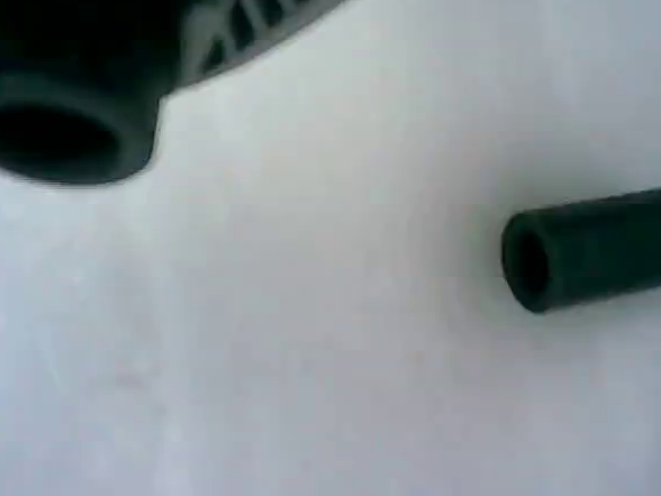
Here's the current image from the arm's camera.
The estimated depth of pixel (x=512, y=315) from the camera is 200 millimeters.
Measured in 3D, the distance from pixel (x=352, y=251) to pixel (x=512, y=315) is 66 millimeters.
Pixel (x=276, y=244) appears at a camera distance of 207 millimeters.
From the lens, pixel (x=352, y=251) is about 203 millimeters away.
The 3D distance between pixel (x=565, y=324) and pixel (x=276, y=244) comes to 115 millimeters.
From the look of it, pixel (x=565, y=324) is 199 millimeters from the camera.
